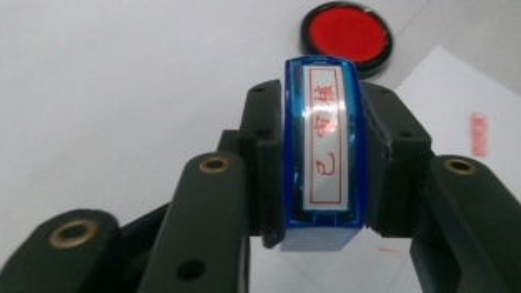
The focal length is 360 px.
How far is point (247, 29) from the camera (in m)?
0.272
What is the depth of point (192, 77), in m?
0.246
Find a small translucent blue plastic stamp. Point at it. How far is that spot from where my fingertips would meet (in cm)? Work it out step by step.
Where the fingertips would meet: at (308, 130), depth ≈ 10.8 cm
Small translucent blue plastic stamp: at (323, 129), depth ≈ 10.0 cm
Ahead = object depth − fingertip depth = 10.0 − 10.8 = -0.8 cm
Right of the fingertips ≈ 0.4 cm
Down from the fingertips ≈ 0.0 cm
Total distance = √(ahead² + right² + down²) = √((-0.8)² + 0.4² + 0.0²) = 0.9 cm
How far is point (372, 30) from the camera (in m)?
0.266
